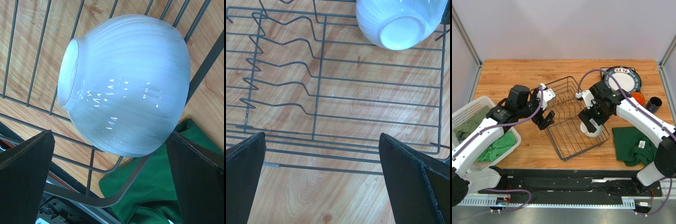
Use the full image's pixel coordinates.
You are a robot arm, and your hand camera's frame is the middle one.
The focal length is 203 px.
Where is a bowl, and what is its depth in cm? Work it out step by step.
Location: (401, 23)
Edge pixels: (358, 25), (438, 25)
Size in pixels = 438 - 358 = 80 px
Physical size: about 10.1 cm
Distance from the camera = focal length * physical size / size in pixels = 203 * 10.1 / 80 = 25.6 cm
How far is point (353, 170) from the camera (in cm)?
33.0
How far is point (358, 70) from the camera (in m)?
0.343
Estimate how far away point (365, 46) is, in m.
0.346
